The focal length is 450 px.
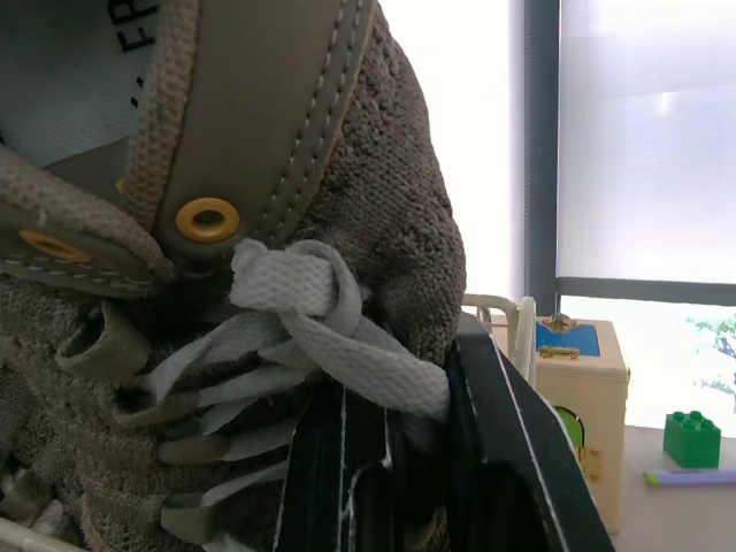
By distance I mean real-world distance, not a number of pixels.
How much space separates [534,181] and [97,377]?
0.643 meters

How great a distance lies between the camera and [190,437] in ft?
0.257

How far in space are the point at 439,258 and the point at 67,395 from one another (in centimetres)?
6.8

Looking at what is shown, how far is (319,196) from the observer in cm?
7.1

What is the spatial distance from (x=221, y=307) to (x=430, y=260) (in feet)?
0.117

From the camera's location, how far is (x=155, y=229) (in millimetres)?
63

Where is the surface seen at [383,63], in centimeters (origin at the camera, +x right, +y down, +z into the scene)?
(0.2, -3.3, 7.0)

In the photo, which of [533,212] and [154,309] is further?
[533,212]

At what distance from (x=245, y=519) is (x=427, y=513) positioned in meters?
0.037

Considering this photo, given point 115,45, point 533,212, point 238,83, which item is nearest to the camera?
point 238,83

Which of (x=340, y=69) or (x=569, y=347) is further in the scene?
(x=569, y=347)

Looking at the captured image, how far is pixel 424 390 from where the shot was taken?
0.066 m

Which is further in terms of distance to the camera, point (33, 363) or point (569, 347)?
point (569, 347)

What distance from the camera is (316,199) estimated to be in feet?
0.232

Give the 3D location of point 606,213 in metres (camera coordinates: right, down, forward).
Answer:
(0.328, -0.088, 0.621)

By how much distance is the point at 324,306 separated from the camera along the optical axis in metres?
0.064

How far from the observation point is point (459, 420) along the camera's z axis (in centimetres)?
6.3

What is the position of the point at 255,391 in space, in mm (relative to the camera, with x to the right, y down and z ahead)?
(-19, 19, 75)

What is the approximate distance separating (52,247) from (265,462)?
0.051m

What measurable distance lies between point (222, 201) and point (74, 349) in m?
0.034

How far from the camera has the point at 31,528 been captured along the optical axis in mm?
107

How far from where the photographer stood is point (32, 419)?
0.107 metres

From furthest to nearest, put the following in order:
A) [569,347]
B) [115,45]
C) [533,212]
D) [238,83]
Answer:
1. [533,212]
2. [569,347]
3. [115,45]
4. [238,83]
